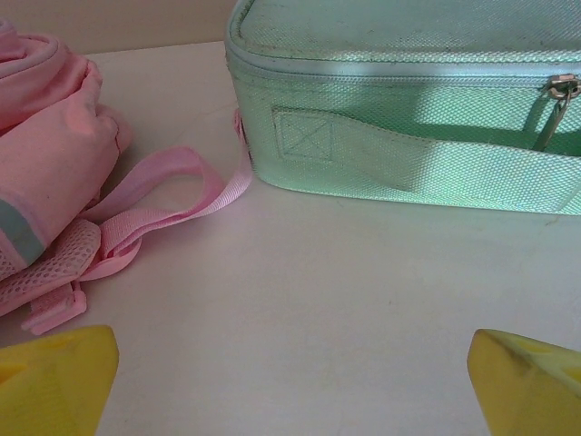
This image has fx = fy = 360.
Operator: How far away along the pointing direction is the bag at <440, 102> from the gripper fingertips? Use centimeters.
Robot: 9.2 cm.
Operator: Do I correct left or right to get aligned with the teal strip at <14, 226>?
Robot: Left.
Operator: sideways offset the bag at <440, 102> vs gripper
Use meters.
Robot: Right 0.064 m.
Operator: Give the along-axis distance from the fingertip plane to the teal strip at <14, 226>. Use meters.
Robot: 0.062 m.
